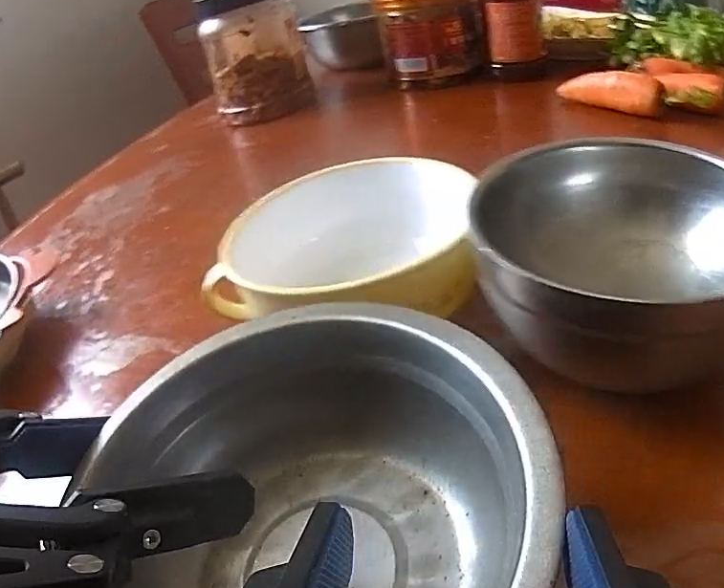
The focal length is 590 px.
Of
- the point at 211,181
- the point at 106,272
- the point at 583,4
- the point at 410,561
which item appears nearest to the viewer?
the point at 410,561

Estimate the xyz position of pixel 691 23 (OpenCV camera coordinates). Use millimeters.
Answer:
(277, -252, 425)

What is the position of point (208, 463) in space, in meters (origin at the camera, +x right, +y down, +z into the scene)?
(-0.053, 0.054, 0.187)

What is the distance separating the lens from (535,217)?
0.224 meters

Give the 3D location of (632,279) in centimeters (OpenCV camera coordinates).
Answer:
(10.2, -0.7, 20.7)

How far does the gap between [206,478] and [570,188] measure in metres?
0.176

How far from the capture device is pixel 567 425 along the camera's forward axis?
0.634 feet

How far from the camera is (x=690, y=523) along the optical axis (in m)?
0.150

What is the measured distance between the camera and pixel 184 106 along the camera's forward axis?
1.528 meters

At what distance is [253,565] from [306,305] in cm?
9.1

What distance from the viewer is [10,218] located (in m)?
1.019

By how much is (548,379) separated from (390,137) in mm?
287

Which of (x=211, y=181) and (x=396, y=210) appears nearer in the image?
(x=396, y=210)

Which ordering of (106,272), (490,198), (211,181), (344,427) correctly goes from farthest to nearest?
(211,181)
(106,272)
(490,198)
(344,427)

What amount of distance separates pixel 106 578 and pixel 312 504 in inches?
3.70

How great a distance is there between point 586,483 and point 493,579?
5.4 centimetres

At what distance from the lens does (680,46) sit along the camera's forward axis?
416 millimetres

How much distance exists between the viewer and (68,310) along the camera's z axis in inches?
13.85

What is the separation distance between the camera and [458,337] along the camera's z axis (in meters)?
0.165

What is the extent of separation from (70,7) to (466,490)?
142.2 cm

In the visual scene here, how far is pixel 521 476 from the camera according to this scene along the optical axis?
127 millimetres

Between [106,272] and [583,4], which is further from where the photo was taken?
[583,4]

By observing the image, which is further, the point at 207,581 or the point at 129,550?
the point at 207,581
